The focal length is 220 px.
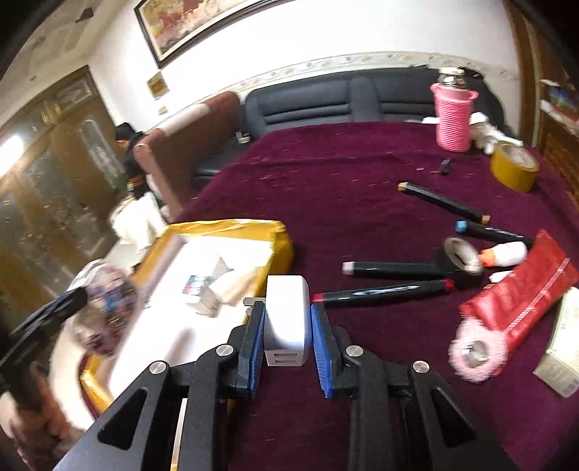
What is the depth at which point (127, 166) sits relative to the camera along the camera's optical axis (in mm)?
1180

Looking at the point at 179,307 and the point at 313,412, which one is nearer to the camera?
the point at 313,412

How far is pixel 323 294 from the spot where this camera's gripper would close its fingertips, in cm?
10.4

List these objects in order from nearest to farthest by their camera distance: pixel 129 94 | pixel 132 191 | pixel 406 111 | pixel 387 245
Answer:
pixel 387 245
pixel 406 111
pixel 132 191
pixel 129 94

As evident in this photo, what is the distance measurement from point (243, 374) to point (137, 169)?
1651 mm

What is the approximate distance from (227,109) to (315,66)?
76.2cm

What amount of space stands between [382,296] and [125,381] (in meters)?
0.35

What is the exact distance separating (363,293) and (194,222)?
0.27m

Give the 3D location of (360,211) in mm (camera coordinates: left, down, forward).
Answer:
(-107, -56, 306)

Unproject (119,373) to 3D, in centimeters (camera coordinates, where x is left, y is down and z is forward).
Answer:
(24.4, 18.1, 21.9)

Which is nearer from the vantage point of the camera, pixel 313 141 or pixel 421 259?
pixel 421 259

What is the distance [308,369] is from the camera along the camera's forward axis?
0.19 metres

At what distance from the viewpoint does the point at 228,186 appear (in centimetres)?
47.9

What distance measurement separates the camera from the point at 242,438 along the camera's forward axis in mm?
151

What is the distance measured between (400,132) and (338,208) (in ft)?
1.10

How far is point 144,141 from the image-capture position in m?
1.00

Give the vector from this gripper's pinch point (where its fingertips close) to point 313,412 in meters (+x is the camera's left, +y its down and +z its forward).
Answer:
(-0.023, 0.105, 0.028)

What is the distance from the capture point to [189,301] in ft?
0.78

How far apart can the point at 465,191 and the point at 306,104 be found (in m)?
1.30

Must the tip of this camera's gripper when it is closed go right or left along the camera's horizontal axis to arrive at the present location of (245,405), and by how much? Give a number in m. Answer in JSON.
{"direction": "left", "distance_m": 0.041}

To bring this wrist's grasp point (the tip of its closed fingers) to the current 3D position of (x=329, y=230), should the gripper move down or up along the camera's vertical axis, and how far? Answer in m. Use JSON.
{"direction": "up", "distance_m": 0.063}

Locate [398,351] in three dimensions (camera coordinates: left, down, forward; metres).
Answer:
(-0.103, 0.093, 0.170)

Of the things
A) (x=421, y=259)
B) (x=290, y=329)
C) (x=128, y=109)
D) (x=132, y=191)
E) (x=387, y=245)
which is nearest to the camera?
(x=290, y=329)

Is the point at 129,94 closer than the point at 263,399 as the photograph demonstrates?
No

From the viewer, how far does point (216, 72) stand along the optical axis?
55.50 inches

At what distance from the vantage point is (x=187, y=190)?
1.34 meters

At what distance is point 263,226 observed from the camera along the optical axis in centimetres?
28.7
